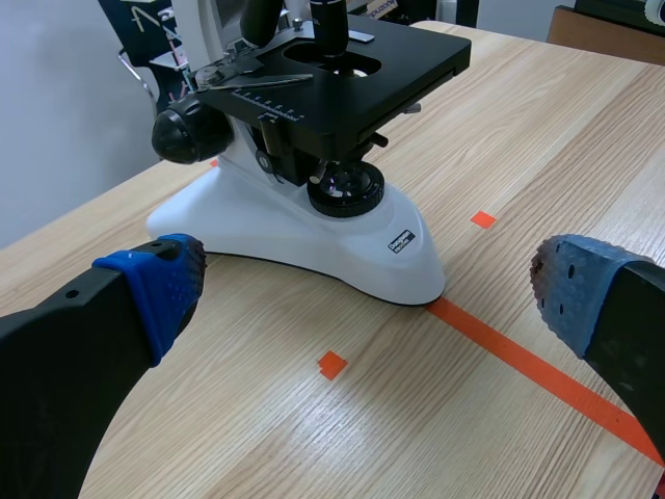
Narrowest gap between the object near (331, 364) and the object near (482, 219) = 8 inches
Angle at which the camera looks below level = 46°
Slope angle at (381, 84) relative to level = 2°
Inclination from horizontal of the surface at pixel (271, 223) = 33°
